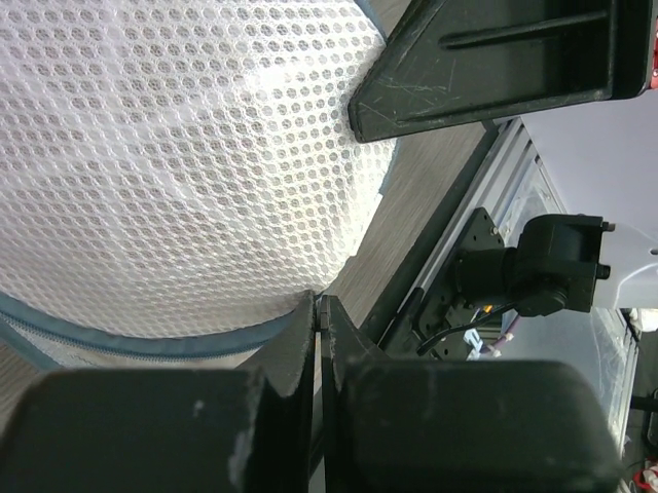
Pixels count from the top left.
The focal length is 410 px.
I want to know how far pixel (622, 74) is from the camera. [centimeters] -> About 11.9 cm.
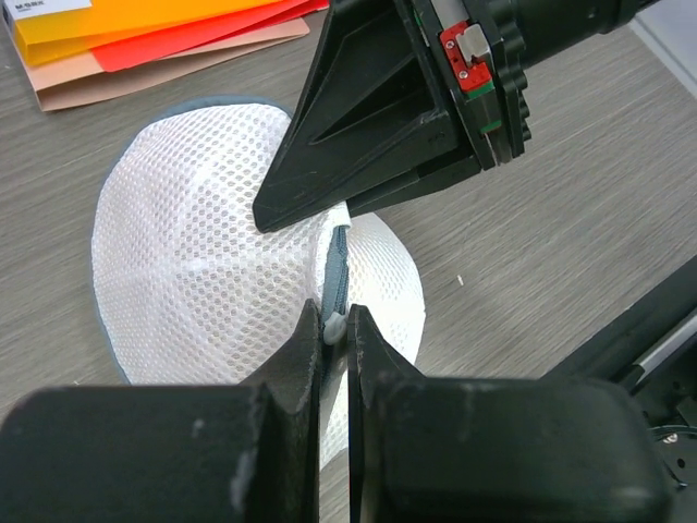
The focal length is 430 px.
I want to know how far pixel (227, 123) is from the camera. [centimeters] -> About 17.9 cm.
